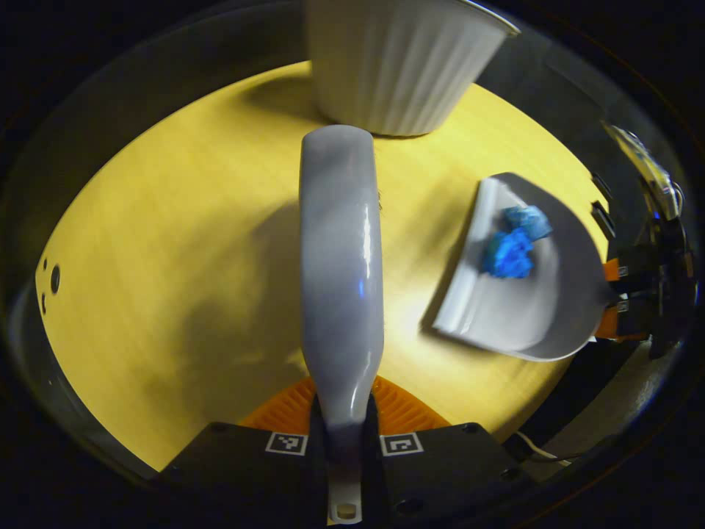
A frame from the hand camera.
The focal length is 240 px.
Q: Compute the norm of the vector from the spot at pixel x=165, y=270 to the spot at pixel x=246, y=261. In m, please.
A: 0.083 meters
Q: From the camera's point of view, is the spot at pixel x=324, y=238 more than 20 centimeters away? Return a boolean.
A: False
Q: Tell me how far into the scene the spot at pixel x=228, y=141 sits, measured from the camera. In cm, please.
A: 19.9 centimeters
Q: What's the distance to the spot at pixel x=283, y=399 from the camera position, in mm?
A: 95 millimeters
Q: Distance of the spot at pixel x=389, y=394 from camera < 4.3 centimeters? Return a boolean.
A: False
